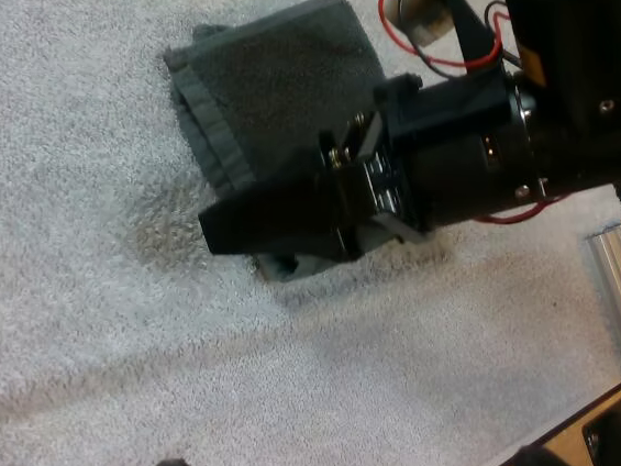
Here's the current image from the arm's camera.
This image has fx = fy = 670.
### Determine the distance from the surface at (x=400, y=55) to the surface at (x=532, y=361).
26.9 cm

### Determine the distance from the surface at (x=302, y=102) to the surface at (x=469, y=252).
18.4 cm

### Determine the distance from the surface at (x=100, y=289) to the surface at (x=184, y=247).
5.5 cm

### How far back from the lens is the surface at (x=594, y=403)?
58.4 cm

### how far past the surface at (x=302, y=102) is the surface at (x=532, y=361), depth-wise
10.3 cm

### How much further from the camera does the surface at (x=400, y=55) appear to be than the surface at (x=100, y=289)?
16.9 cm

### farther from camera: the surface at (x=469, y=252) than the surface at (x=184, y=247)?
yes

